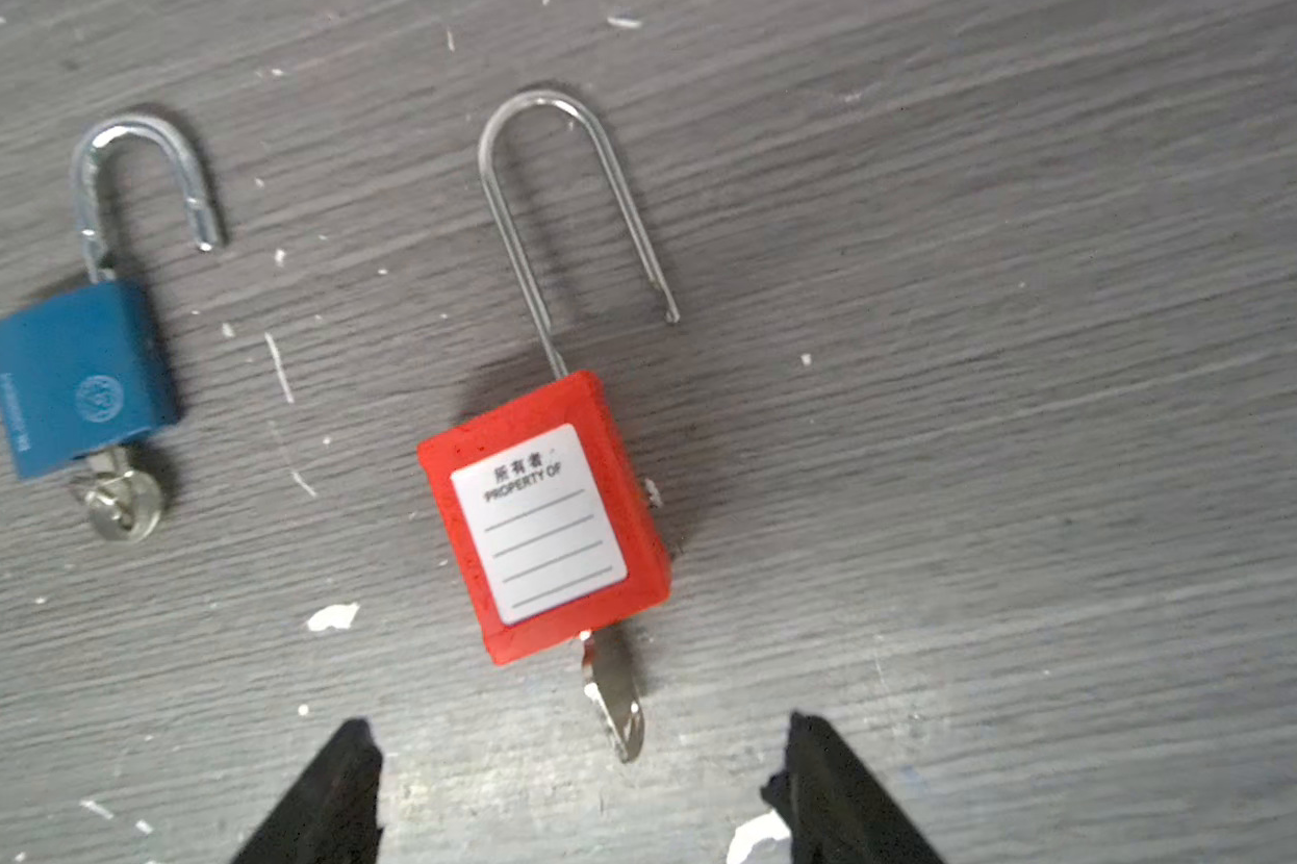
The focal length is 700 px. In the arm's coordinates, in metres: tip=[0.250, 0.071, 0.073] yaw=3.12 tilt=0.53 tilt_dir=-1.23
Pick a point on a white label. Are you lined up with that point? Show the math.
White label: at (537, 518)
Where the gripper would land: (624, 638)
Error right in the image ≈ -0.017 m
Error up in the image ≈ 0.022 m
Image right, in the arm's axes = (cos(yaw), sin(yaw)) = (cos(3.12), sin(3.12)) = (-1.000, 0.022)
Image up, in the arm's axes = (-sin(yaw), cos(yaw)) = (-0.022, -1.000)
Move = error right × image right + error up × image up = -0.017 × (-1.000, 0.022) + 0.022 × (-0.022, -1.000) = (0.017, -0.022) m
Target = tip + move = (0.250, 0.071) + (0.017, -0.022) = (0.267, 0.049) m
Distance to move = √(0.017² + (-0.022)²) = 0.028 m
Lined up (within 0.02 m)? 0.028 ≥ 0.02, so no
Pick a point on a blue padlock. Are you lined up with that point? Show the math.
Blue padlock: at (72, 358)
Where the gripper would land: (624, 638)
Error right in the image ≈ -0.127 m
Error up in the image ≈ 0.052 m
Image right, in the arm's axes = (cos(yaw), sin(yaw)) = (cos(3.12), sin(3.12)) = (-1.000, 0.022)
Image up, in the arm's axes = (-sin(yaw), cos(yaw)) = (-0.022, -1.000)
Move = error right × image right + error up × image up = -0.127 × (-1.000, 0.022) + 0.052 × (-0.022, -1.000) = (0.126, -0.055) m
Target = tip + move = (0.250, 0.071) + (0.126, -0.055) = (0.376, 0.016) m
Distance to move = √(0.126² + (-0.055)²) = 0.137 m
Lined up (within 0.02 m)? 0.137 ≥ 0.02, so no
